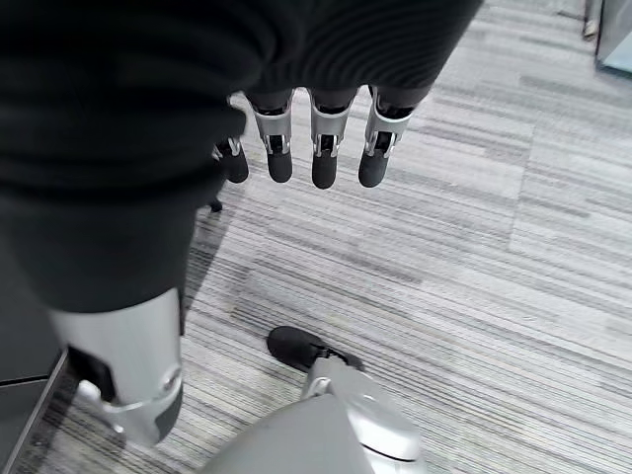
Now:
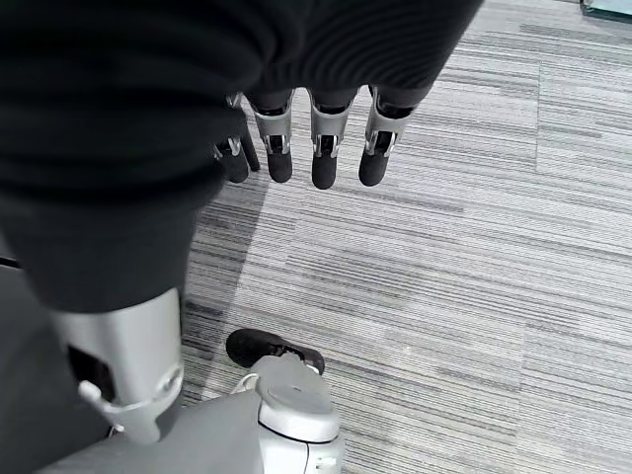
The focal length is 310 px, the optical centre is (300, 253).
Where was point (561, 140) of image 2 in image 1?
[541, 215]
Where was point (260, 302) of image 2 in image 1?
[197, 352]
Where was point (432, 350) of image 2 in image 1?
hidden
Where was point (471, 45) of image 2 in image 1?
[462, 96]
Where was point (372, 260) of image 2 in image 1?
[317, 322]
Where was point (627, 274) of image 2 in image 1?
[588, 378]
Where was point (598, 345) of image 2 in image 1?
[540, 453]
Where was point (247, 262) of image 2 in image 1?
[191, 306]
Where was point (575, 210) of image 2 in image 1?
[542, 298]
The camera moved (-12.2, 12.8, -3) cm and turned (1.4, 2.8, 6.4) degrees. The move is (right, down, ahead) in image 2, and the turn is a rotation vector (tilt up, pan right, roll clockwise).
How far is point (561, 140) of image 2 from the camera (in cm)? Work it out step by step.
In image 1: (541, 215)
Lens distortion: small
Corrected for the turn = (541, 215) rotated by (-1.4, -2.8, -6.4) degrees = (512, 199)
Disparity in y = 199 - 140 = 59 px
Pixels from centre = 199 - 253 = -54 px
Depth = (focal length * move down - pixels from centre * move ahead) / disparity = (310 * 12.8 - (-54) * (-3)) / 59 = (3968 - 162) / 59 = 3806 / 59 = 64.5 cm
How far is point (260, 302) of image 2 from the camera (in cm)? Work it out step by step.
In image 1: (197, 352)
Lens distortion: small
Corrected for the turn = (197, 352) rotated by (-1.4, -2.8, -6.4) degrees = (191, 374)
Disparity in y = 374 - 302 = 72 px
Pixels from centre = 374 - 253 = 121 px
Depth = (focal length * move down - pixels from centre * move ahead) / disparity = (310 * 12.8 - 121 * (-3)) / 72 = (3968 - (-363)) / 72 = 4331 / 72 = 60.2 cm
